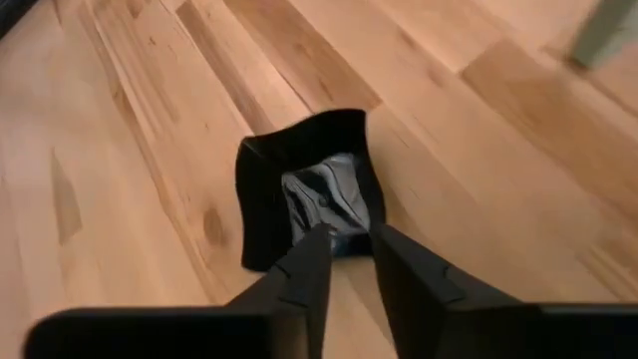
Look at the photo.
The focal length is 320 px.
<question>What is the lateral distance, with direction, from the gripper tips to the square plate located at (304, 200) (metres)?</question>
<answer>Left 0.023 m</answer>
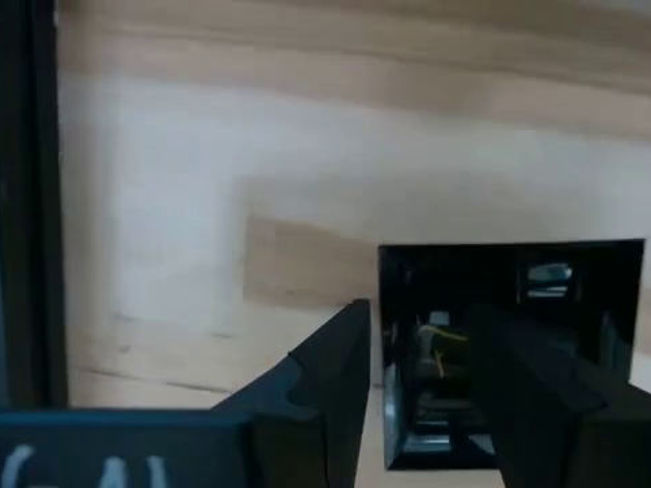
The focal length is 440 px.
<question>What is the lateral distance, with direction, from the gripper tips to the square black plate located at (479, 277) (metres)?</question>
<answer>Right 0.014 m</answer>
